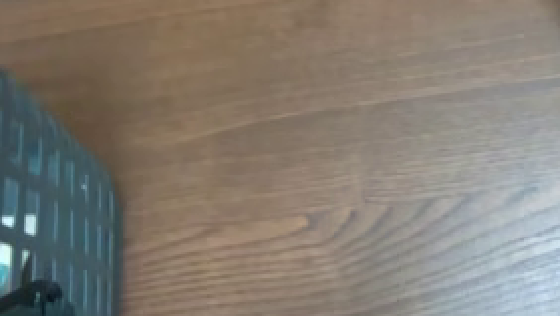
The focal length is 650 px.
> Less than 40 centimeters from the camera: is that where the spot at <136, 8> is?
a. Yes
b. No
b
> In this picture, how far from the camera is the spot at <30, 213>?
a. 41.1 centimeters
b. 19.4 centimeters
a
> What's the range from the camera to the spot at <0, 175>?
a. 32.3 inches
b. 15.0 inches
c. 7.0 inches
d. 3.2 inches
b
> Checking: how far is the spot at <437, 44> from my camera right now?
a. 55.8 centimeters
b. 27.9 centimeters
a
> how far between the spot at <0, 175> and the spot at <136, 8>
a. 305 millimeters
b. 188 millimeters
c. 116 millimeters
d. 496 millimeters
a
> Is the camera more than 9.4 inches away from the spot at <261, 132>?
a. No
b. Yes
b
